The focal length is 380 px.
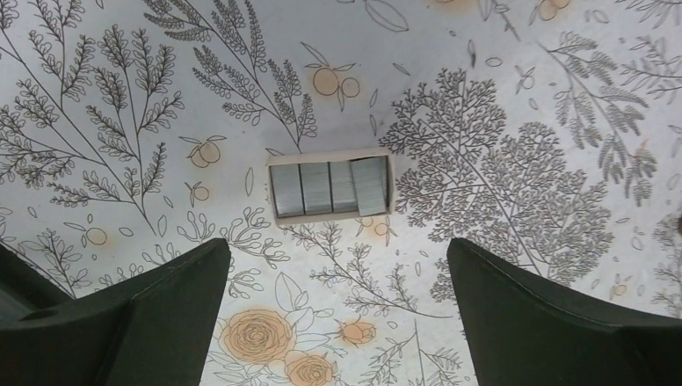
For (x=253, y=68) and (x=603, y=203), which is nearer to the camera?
(x=253, y=68)

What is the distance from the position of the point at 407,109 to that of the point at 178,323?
12.4 centimetres

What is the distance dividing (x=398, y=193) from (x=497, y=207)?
5.4 cm

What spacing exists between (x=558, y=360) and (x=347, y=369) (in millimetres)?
174

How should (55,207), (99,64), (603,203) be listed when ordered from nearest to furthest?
(99,64) → (55,207) → (603,203)

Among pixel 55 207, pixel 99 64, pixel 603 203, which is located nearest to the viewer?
pixel 99 64

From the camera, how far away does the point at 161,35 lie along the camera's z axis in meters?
0.150

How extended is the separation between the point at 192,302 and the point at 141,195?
0.085 meters

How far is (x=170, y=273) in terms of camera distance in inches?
4.05

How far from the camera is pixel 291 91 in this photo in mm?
163

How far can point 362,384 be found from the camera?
0.233 m

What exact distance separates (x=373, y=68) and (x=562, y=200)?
0.123 meters

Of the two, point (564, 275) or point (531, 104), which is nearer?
point (531, 104)

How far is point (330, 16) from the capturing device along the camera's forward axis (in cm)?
15.3

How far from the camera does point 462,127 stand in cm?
17.6

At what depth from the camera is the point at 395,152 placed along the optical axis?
17.8cm

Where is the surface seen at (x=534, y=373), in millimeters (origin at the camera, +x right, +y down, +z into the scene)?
(43, 40, 83)

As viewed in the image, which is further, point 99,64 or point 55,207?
point 55,207

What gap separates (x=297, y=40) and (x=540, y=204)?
147mm

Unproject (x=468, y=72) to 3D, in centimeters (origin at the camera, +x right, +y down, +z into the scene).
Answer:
(5.7, -5.4, 16.7)

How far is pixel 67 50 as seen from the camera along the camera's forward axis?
0.489 ft

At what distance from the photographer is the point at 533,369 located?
3.30 inches

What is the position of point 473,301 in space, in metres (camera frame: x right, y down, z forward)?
(0.043, 0.035, 0.121)
